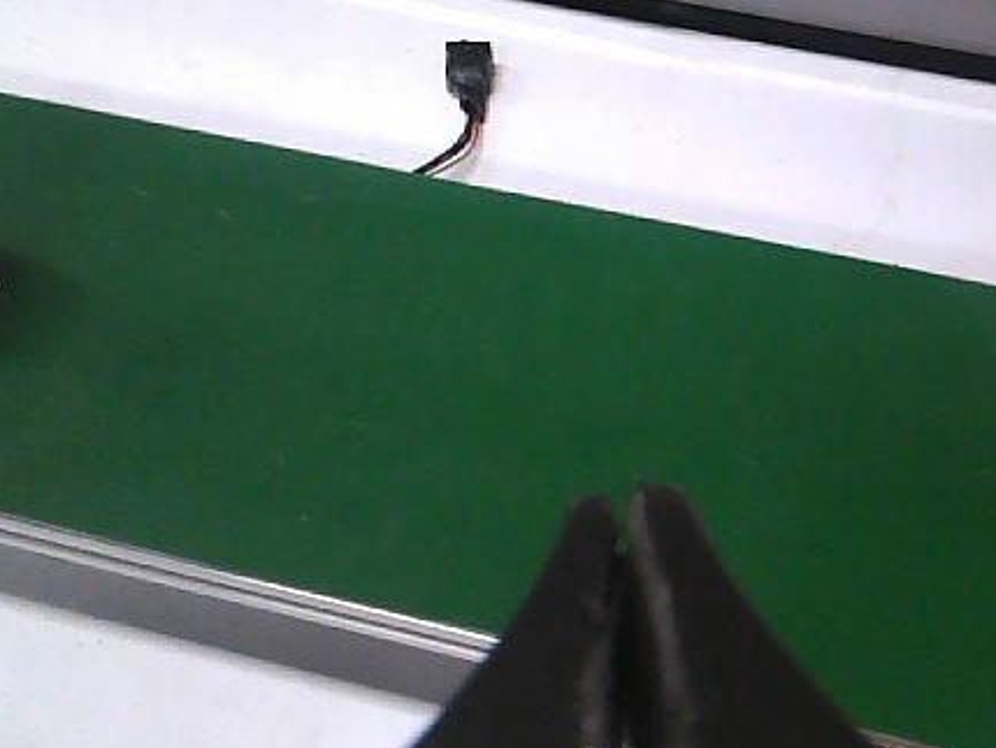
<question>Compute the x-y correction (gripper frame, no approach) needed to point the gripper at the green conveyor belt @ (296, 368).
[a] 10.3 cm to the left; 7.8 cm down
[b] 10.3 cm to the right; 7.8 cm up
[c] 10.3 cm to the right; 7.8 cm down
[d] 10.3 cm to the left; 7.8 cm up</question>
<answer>[a] 10.3 cm to the left; 7.8 cm down</answer>
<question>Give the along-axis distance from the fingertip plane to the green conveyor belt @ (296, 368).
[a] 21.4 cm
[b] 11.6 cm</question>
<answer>[a] 21.4 cm</answer>
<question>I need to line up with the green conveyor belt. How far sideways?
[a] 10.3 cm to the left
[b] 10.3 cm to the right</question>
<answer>[a] 10.3 cm to the left</answer>
